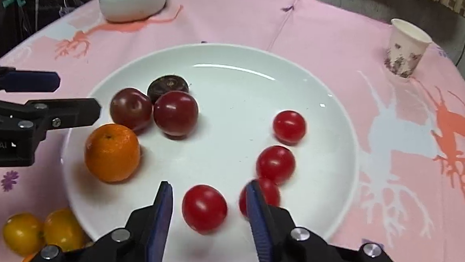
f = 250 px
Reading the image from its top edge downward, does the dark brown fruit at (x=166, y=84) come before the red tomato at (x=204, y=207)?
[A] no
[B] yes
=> B
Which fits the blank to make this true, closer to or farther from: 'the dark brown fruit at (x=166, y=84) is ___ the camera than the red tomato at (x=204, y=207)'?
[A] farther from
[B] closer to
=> A
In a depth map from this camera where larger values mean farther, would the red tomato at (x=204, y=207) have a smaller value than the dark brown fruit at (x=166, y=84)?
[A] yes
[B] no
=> A
